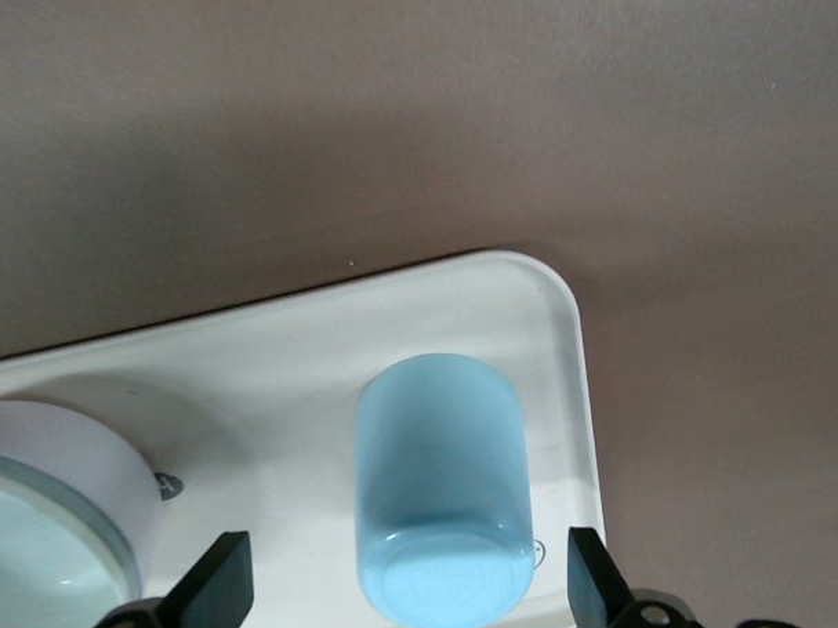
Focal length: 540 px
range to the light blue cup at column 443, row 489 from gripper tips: 0.018m
